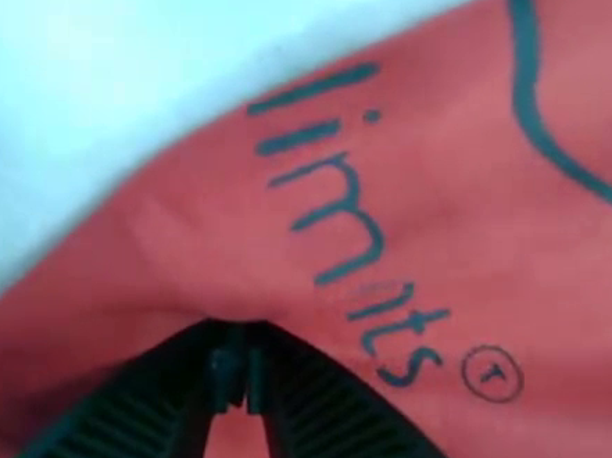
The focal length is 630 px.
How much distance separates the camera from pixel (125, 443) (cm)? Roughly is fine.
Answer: 9cm
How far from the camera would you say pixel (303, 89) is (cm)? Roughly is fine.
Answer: 12cm
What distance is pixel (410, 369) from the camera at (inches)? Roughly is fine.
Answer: 6in
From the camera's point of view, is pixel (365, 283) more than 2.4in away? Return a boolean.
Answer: true
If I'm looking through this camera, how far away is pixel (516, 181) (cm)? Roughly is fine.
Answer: 12cm
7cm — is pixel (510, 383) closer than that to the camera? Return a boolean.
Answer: false
